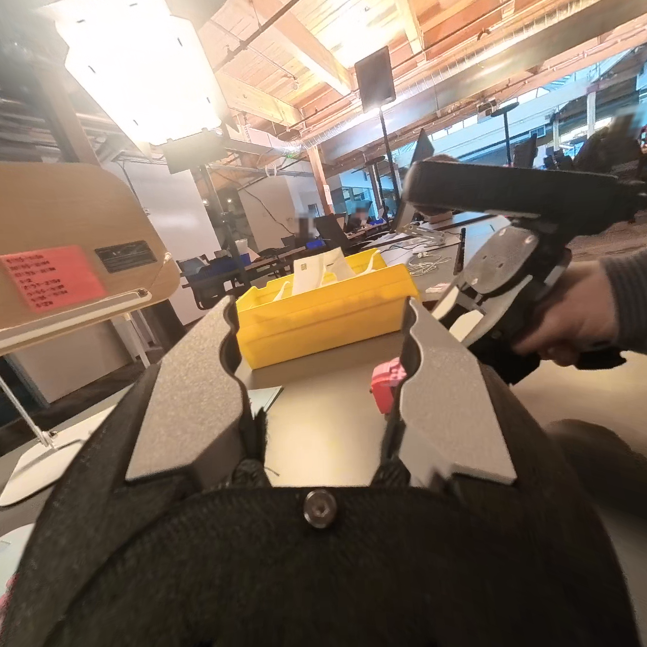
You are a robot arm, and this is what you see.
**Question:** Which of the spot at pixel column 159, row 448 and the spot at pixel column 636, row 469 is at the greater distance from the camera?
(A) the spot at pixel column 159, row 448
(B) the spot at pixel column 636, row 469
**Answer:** B

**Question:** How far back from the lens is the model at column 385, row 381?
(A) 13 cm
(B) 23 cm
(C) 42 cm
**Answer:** B

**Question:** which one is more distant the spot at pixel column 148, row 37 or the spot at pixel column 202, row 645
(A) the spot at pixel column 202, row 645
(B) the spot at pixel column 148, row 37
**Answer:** B

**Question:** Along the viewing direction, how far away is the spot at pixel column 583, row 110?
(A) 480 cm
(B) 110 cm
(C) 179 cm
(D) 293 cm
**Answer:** A

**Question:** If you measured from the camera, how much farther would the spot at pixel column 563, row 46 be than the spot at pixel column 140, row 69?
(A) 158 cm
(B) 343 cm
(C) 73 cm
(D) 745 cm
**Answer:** B

